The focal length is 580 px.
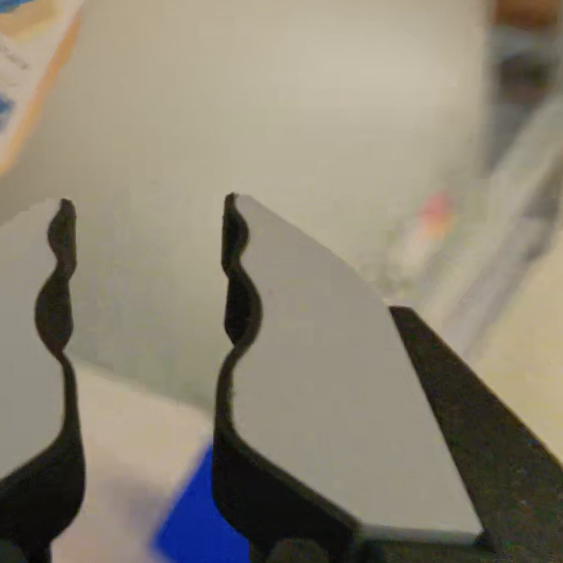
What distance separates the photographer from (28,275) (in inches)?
3.70

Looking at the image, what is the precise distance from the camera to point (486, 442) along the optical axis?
8.3 cm

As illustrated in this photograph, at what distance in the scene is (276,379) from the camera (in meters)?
0.085

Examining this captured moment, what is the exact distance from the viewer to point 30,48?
47.0 centimetres

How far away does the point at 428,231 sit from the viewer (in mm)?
1910

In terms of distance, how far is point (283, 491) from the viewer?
0.231 ft
